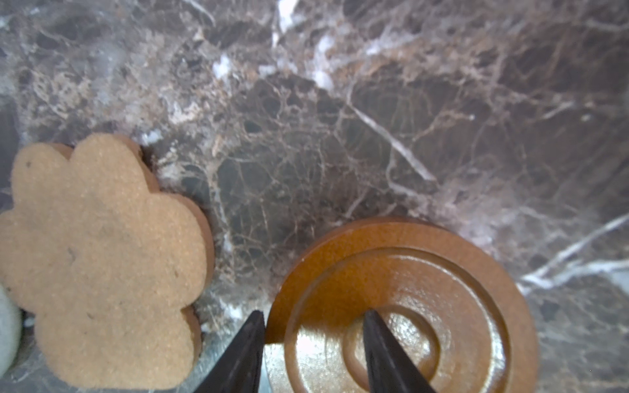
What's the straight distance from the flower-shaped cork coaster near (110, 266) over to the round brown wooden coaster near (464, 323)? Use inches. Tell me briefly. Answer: About 6.3 inches.
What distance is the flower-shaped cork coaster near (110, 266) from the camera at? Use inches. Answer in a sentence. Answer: That's 4.2 inches.
